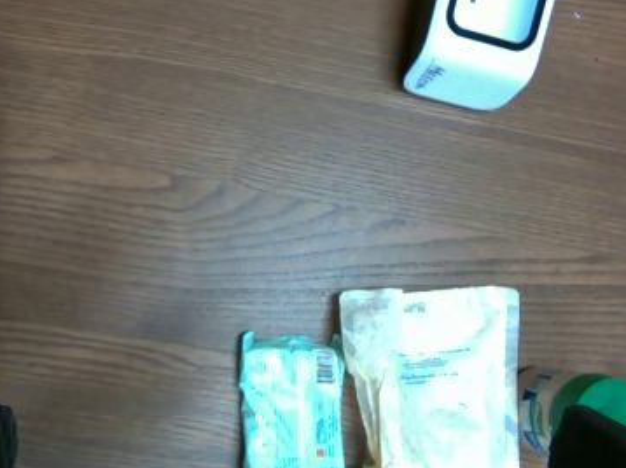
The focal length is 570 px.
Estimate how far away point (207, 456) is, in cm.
40.6
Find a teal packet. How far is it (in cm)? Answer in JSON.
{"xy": [294, 369], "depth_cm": 40.3}
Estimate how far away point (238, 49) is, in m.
0.455
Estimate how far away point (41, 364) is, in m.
0.396
